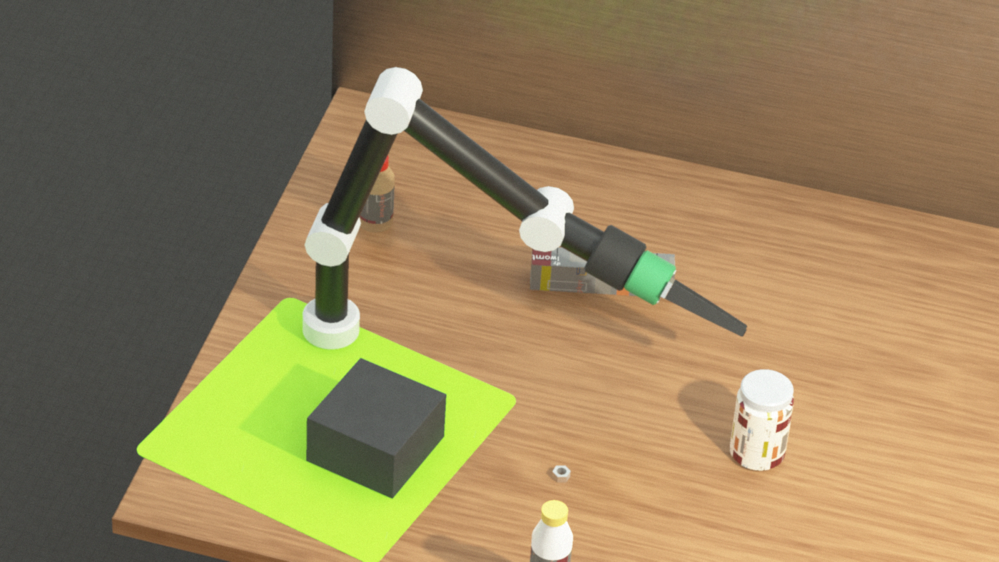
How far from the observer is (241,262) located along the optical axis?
511.9 cm

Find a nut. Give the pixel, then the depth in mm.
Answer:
(561,471), 3738 mm

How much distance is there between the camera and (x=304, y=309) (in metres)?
3.892

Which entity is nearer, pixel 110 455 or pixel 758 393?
pixel 758 393

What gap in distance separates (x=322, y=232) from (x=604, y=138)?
0.603m

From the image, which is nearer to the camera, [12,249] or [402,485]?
[402,485]

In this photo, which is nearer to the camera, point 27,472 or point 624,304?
point 624,304

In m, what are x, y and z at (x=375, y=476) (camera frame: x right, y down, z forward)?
(-0.150, 0.236, 3.681)

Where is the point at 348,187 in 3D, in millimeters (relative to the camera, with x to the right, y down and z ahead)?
(-184, -114, 3715)

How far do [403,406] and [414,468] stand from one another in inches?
3.12

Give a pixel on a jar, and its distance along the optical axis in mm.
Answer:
(762, 420), 3697 mm

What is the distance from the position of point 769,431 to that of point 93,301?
1.662 m

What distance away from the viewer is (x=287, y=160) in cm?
532.7

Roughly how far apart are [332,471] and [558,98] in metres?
0.739

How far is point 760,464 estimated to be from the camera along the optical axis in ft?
12.294

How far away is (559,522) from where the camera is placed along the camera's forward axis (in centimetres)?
348.4

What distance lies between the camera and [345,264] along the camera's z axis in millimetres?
3813

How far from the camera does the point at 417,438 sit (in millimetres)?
3692

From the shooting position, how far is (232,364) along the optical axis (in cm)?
385.5
